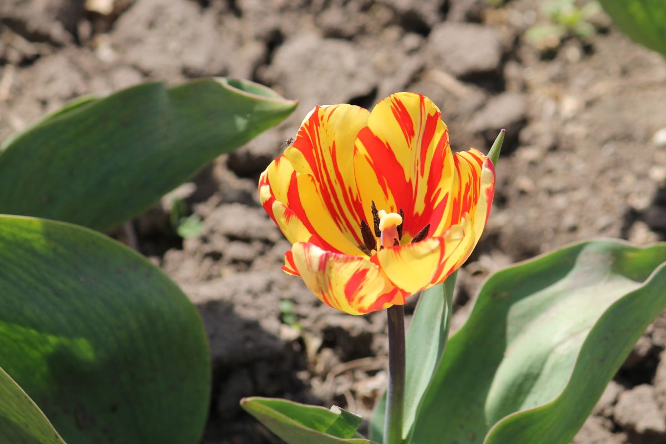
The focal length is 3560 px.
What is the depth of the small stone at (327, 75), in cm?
186.9
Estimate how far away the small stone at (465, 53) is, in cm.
188.0
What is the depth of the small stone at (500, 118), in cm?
176.9
